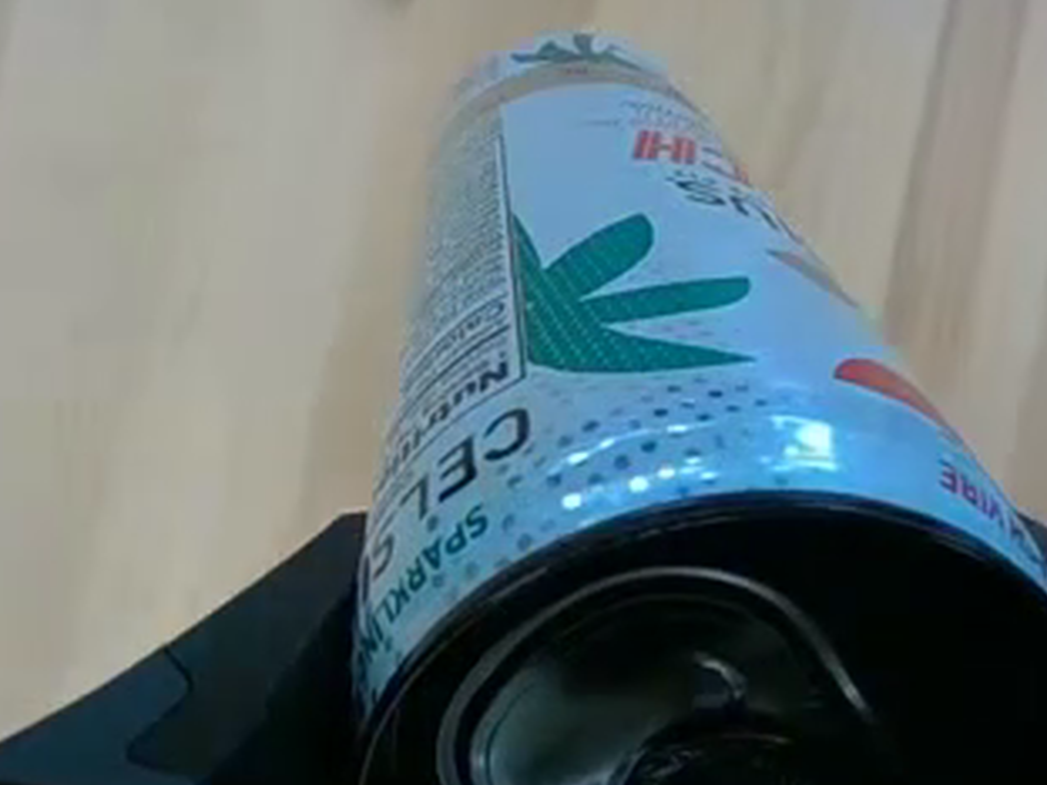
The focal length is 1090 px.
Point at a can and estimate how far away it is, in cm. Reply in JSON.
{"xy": [723, 699], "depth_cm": 7.5}
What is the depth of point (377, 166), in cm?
28.2
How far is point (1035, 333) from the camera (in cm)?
30.9
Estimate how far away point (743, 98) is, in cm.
29.6
